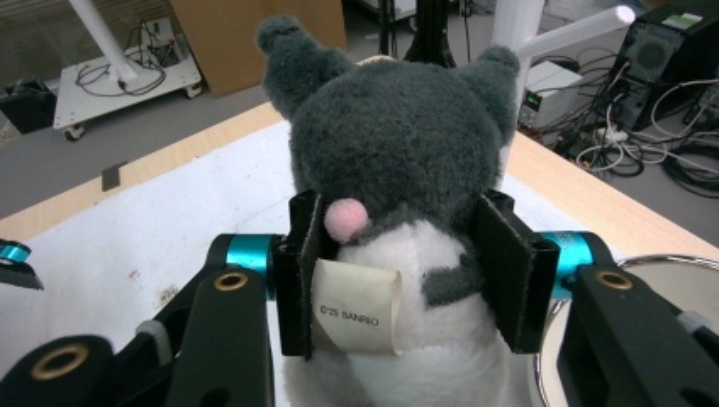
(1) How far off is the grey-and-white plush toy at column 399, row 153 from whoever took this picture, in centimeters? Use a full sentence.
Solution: From the lens, the grey-and-white plush toy at column 399, row 153 is about 8.1 centimetres away.
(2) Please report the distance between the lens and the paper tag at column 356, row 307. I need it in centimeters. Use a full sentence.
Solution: From where the picture was taken, the paper tag at column 356, row 307 is about 7.2 centimetres away.
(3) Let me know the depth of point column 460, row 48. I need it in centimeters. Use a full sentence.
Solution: Point column 460, row 48 appears at a camera distance of 189.9 centimetres.
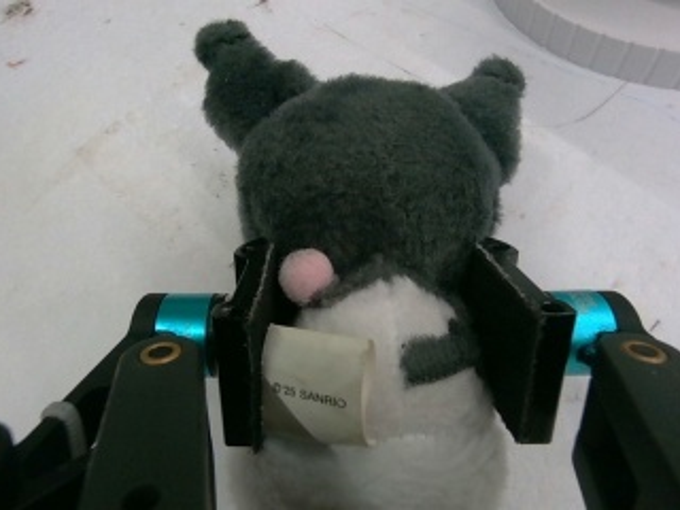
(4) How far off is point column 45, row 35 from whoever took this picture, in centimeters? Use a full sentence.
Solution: From the lens, point column 45, row 35 is about 24.8 centimetres away.
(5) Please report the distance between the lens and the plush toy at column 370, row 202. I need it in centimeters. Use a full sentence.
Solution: From where the picture was taken, the plush toy at column 370, row 202 is about 7.2 centimetres away.
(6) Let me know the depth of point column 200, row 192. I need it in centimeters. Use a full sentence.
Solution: Point column 200, row 192 appears at a camera distance of 17.7 centimetres.
